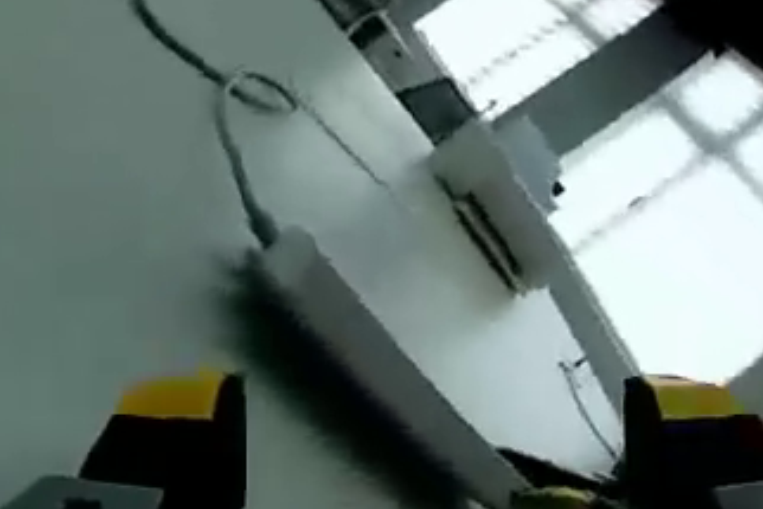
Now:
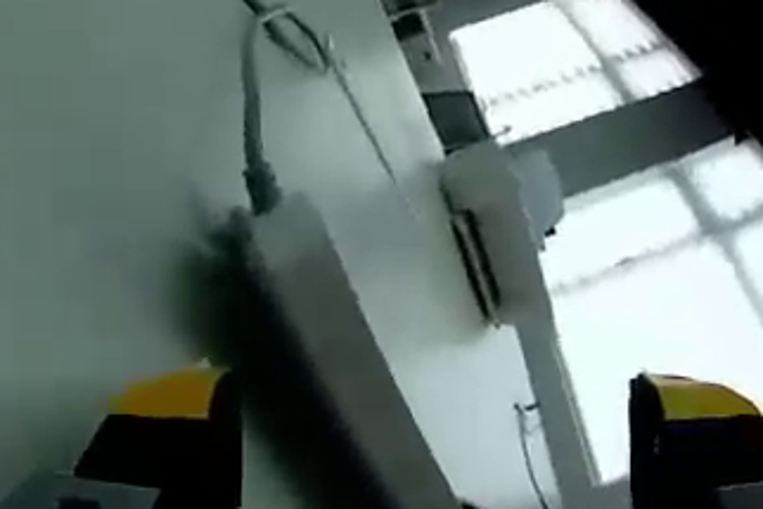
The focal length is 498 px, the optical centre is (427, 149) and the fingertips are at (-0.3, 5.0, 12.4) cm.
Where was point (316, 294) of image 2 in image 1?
[329, 306]
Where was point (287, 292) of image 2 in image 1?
[306, 307]
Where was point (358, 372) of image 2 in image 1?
[384, 363]
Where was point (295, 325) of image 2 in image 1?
[319, 331]
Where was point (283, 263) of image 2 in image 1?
[296, 285]
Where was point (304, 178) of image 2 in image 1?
[299, 210]
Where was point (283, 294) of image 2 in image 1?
[303, 309]
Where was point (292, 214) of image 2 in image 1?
[293, 244]
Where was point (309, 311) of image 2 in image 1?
[327, 319]
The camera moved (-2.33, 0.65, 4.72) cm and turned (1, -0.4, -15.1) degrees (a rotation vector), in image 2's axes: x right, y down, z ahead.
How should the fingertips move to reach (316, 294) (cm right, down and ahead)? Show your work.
Same point in image 1: (329, 306)
Lens distortion: too large to triangulate
Estimated depth ≈ 15.8 cm
Right of the camera ≈ -3.7 cm
Down from the camera ≈ 4.8 cm
From the fingertips = (right, down, depth) - fingertips = (-3.7, 4.8, 15.8) - (-0.3, 5.0, 12.4) = (-3.4, -0.2, 3.4) cm
Is that point where the fingertips would close? no
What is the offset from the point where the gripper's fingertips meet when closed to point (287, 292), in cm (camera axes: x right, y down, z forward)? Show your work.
Same point in image 1: (306, 307)
Lens distortion: too large to triangulate
Estimated depth ≈ 15.7 cm
Right of the camera ≈ -4.7 cm
Down from the camera ≈ 4.8 cm
From the fingertips = (right, down, depth) - fingertips = (-4.7, 4.8, 15.7) - (-0.3, 5.0, 12.4) = (-4.4, -0.2, 3.3) cm
Is that point where the fingertips would close? no
